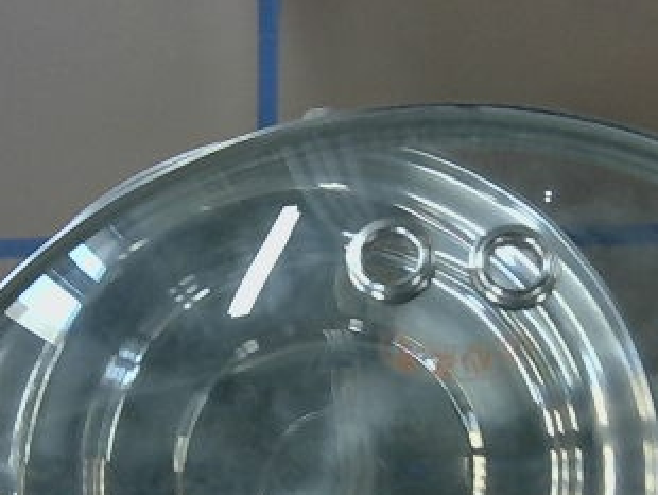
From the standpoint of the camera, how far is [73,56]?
1.629 ft

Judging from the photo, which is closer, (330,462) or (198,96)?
(330,462)

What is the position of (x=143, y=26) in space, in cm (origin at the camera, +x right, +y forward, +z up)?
(-9.0, 49.6, 10.7)

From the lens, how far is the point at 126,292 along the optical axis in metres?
0.223

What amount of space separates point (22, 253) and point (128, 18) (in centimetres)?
12.6

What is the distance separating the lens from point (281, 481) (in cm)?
22.6

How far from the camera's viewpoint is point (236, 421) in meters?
0.227

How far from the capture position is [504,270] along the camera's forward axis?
220 mm

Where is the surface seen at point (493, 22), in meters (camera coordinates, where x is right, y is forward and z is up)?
(0.078, 0.476, 0.106)

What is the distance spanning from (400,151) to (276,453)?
0.075 metres

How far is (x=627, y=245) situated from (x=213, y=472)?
0.356 ft

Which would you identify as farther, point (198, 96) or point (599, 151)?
point (198, 96)

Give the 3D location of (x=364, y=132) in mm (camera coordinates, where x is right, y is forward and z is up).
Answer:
(8, 217, 25)

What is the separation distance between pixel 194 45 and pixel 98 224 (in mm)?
288

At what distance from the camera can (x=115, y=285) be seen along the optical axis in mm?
222

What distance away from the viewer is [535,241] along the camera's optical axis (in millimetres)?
218

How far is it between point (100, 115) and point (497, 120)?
0.313 metres

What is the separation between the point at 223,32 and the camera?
1.609 feet

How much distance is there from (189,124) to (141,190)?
0.885ft

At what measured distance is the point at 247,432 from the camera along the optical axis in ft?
0.745
